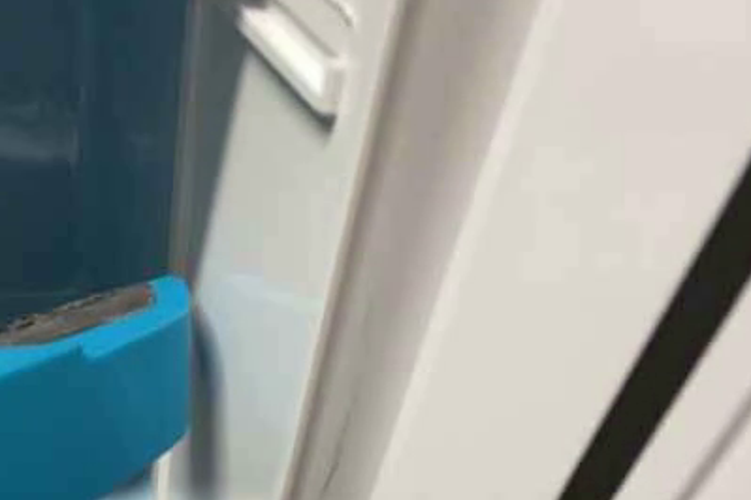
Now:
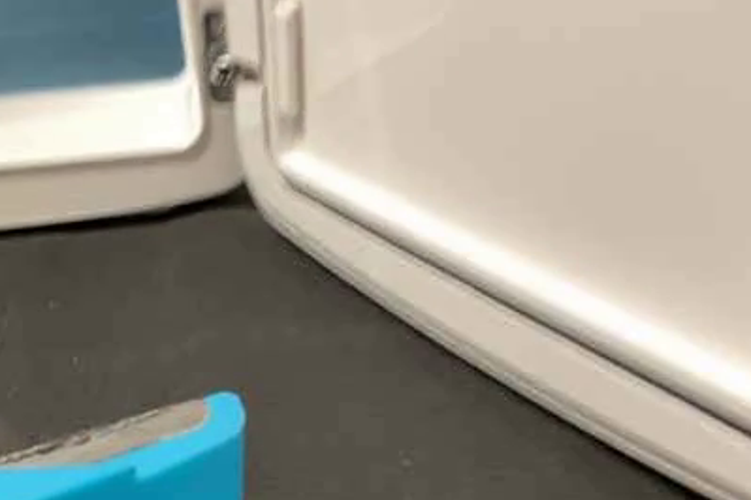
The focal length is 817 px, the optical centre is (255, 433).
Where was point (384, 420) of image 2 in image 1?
out of view
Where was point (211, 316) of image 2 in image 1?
out of view
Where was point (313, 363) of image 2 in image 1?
out of view
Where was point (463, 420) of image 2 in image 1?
out of view
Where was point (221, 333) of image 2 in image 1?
out of view
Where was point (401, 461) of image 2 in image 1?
out of view
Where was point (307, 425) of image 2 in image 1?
out of view
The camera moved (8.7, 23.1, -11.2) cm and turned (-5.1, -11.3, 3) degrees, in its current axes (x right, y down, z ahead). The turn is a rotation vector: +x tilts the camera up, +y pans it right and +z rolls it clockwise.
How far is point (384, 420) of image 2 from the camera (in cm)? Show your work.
In image 1: out of view, so can't triangulate
Depth by eye: about 16.9 cm
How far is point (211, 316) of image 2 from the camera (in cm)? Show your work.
In image 1: out of view, so can't triangulate
Depth by eye: about 19.7 cm
